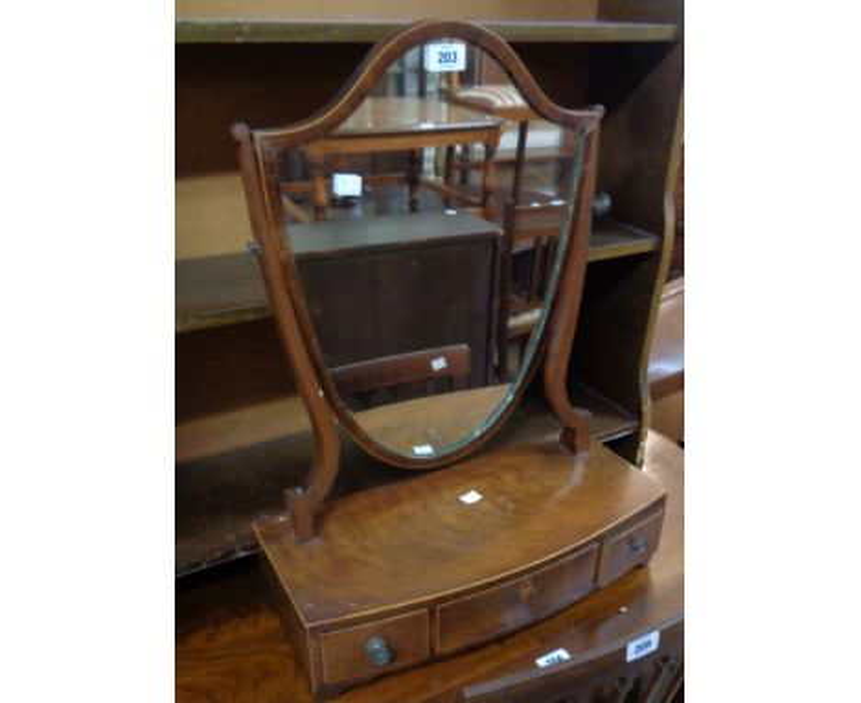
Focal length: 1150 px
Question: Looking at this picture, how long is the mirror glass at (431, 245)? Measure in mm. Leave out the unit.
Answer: 424

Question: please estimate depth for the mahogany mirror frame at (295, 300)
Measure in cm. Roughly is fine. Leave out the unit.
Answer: 109

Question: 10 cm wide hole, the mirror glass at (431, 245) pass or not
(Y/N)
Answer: N

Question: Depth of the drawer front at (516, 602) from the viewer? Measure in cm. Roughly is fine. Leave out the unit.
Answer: 116

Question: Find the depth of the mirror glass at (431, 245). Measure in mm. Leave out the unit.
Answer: 1189

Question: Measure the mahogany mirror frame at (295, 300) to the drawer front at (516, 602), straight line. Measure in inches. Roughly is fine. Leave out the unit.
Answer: 15

